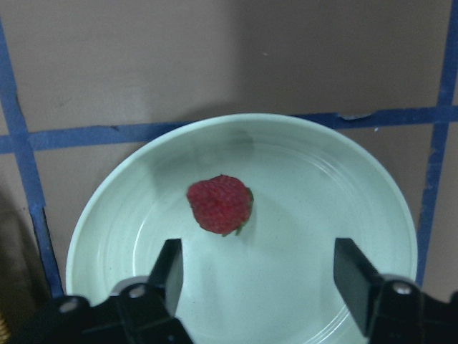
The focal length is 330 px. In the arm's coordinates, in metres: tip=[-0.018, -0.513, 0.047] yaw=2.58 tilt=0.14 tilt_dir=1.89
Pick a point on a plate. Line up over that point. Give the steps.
Plate: pixel (258, 286)
Spot straight below the gripper: (249, 221)
Gap right in the picture ≈ 0.007 m
Gap up in the picture ≈ -0.049 m
Picture right, in the arm's axes = (cos(yaw), sin(yaw)) = (cos(2.58), sin(2.58)) = (-0.846, 0.533)
Picture up, in the arm's axes = (-sin(yaw), cos(yaw)) = (-0.533, -0.846)
Move = gap right × picture right + gap up × picture up = 0.007 × (-0.846, 0.533) + (-0.049) × (-0.533, -0.846) = (0.020, 0.045) m
Target = tip + move = (-0.018, -0.513) + (0.020, 0.045) = (0.002, -0.468) m
Distance to move = √(0.020² + 0.045²) = 0.049 m
Lined up already (within 0.02 m)? 0.049 ≥ 0.02, so no
